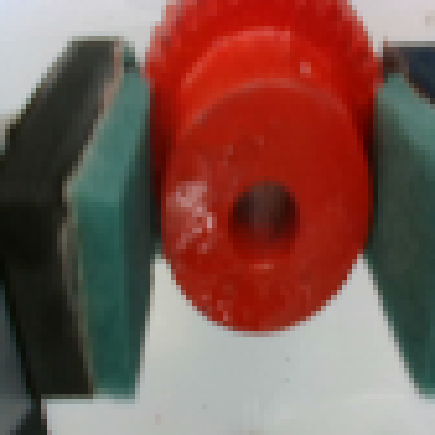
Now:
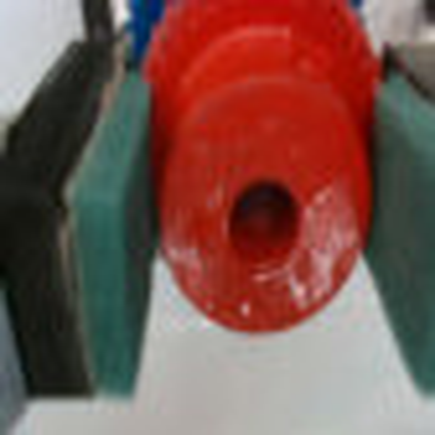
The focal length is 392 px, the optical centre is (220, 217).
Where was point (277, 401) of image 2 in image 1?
out of view
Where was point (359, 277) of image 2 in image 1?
[385, 354]
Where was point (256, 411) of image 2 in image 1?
out of view
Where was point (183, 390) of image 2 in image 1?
out of view
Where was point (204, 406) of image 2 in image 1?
out of view
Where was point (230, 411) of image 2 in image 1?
out of view
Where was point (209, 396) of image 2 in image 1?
out of view
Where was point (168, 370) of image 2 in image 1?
out of view
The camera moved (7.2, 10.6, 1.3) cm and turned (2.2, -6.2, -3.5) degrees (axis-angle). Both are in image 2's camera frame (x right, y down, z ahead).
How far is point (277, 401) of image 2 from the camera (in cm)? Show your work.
Same point in image 1: out of view, so can't triangulate
Depth by eye ~ 34.1 cm
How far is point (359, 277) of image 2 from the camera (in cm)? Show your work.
Same point in image 1: (385, 354)
Lens distortion: too large to triangulate
Depth by eye ~ 30.9 cm
